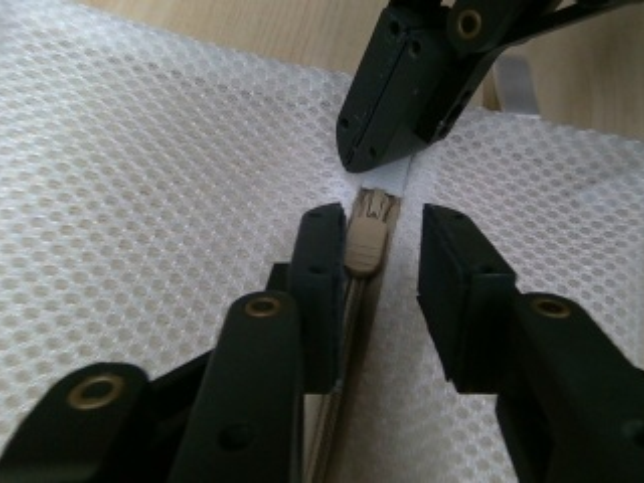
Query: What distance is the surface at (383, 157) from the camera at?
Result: 0.105 metres.
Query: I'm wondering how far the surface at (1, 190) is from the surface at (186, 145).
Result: 0.047 metres.
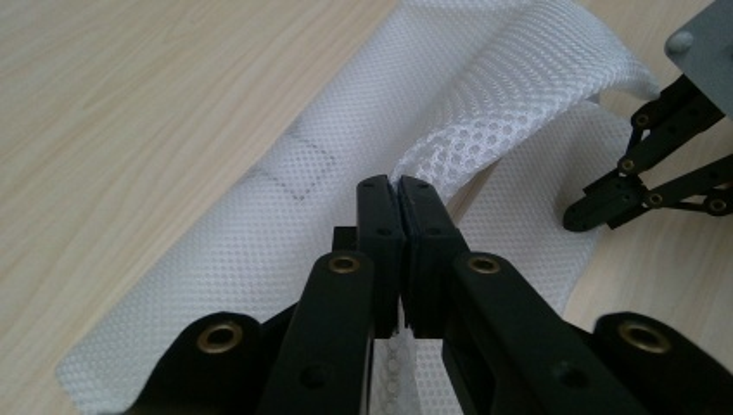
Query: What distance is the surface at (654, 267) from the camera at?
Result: 0.219 metres.
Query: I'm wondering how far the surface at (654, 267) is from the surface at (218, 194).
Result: 0.262 metres.
